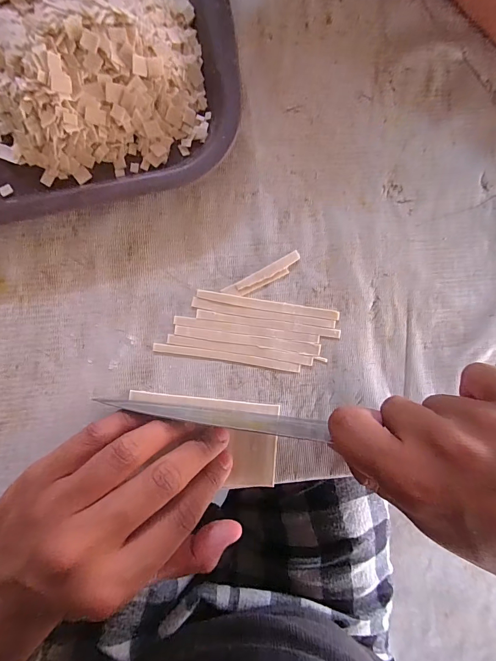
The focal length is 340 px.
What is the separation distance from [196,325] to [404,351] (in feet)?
0.48

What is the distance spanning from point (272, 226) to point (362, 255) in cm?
6.6

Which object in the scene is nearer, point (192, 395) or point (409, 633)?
point (192, 395)

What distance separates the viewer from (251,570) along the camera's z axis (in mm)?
395

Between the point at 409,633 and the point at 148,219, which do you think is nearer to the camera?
the point at 148,219

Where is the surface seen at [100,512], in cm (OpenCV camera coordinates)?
(-7.2, 8.9, 16.5)

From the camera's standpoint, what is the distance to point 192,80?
21.7 cm

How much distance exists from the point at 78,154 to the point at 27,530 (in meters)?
0.21

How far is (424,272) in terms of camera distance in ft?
0.80

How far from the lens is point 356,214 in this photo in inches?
9.32

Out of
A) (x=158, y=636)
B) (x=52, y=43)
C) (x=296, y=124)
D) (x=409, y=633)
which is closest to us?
(x=52, y=43)

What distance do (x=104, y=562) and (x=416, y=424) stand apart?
0.550 feet

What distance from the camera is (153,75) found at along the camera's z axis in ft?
0.67

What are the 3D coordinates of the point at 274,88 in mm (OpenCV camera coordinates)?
(19, -168, 234)

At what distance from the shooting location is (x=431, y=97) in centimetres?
24.5

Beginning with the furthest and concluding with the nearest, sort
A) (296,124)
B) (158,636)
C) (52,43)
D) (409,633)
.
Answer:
(409,633), (158,636), (296,124), (52,43)

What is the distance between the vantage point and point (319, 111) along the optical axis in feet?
0.78

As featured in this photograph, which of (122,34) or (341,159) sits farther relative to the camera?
(341,159)

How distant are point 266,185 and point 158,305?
0.11 metres

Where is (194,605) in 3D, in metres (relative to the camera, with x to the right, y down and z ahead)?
(-0.054, 0.276, 0.339)

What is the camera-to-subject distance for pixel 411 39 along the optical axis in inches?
9.58

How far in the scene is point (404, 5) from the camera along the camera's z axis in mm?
243

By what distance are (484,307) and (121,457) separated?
0.26m
